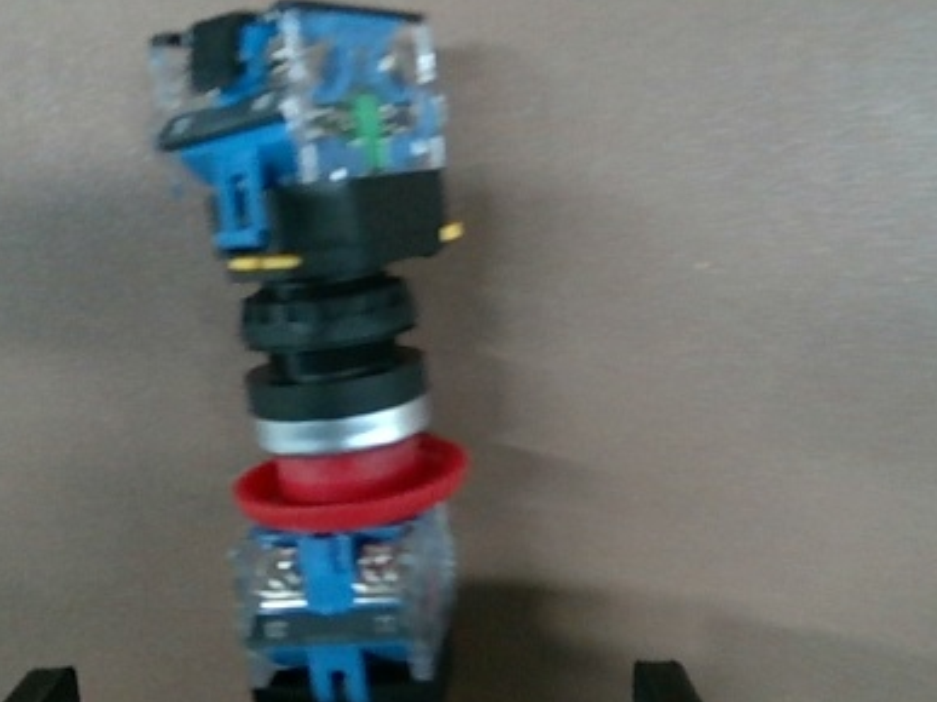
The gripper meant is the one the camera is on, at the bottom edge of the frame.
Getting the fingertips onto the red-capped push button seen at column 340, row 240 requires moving 0 centimetres left, 8 centimetres up and 2 centimetres back.
